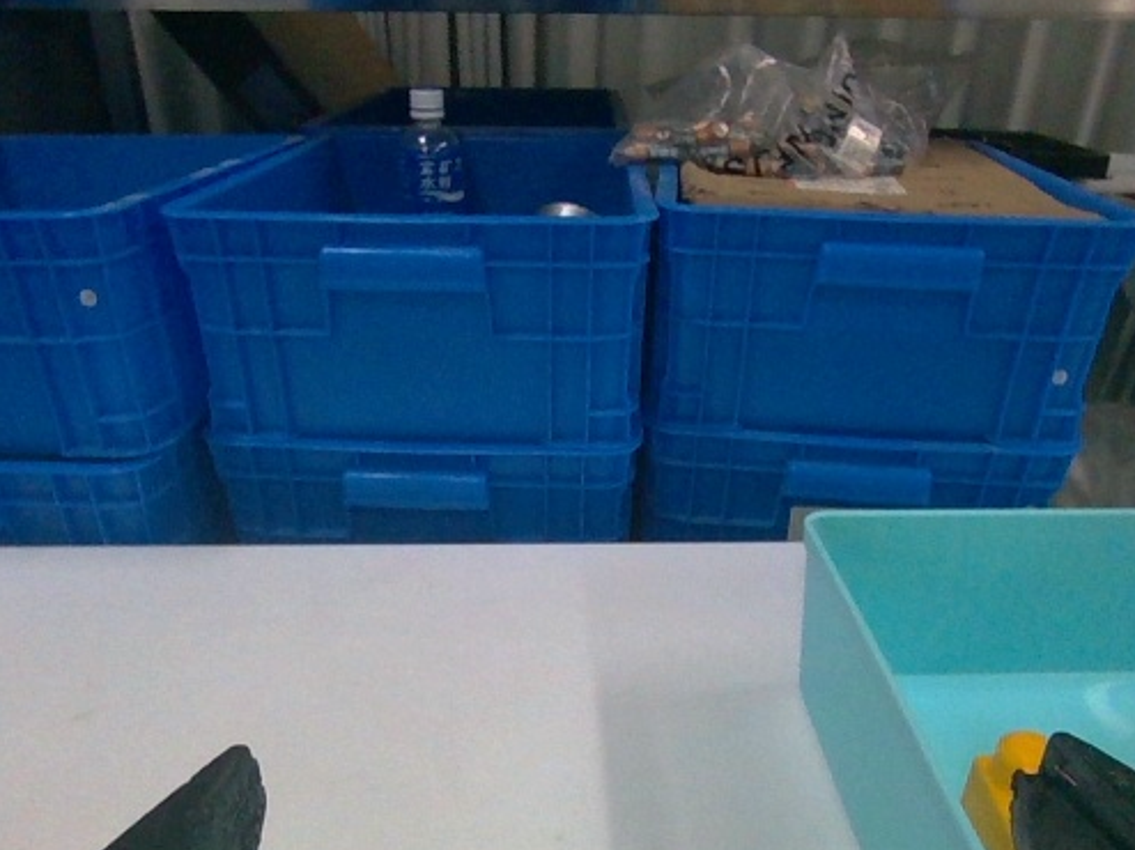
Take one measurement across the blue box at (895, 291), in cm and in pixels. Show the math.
True size ~ 30.7 cm
Edges: (658, 280), (1110, 301)
Size in the image = sqrt((1110 - 658)**2 + (301 - 280)**2) = 452 px
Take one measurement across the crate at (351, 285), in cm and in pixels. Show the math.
True size ~ 29.3 cm
Edges: (191, 284), (643, 289)
Size in the image = sqrt((643 - 191)**2 + (289 - 284)**2) = 452 px
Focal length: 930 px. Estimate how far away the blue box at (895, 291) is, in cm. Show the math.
Depth = focal length * true size / size in the image = 930 * 30.7 / 452 = 63.2 cm
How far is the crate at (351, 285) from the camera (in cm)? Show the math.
Depth = focal length * true size / size in the image = 930 * 29.3 / 452 = 60.3 cm
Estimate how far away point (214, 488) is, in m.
0.699
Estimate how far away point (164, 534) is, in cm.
65.1
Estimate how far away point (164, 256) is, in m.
0.604
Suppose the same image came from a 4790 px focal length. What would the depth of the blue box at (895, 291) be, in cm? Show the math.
Depth = focal length * true size / size in the image = 4790 * 30.7 / 452 = 325.3 cm
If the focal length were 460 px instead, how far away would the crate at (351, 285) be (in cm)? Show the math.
Depth = focal length * true size / size in the image = 460 * 29.3 / 452 = 29.8 cm
